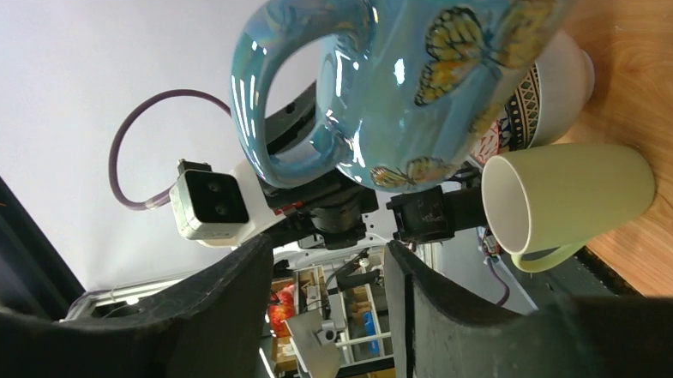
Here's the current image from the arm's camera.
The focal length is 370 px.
From the camera's view, would pushing the handle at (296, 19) on its right side make it slide toward the mug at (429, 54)?
A. no
B. yes
Answer: A
An arm moving in from the image's left side grabs the first object it reaches horizontally. Which is it, the handle or the mug?
A. the mug
B. the handle
Answer: B
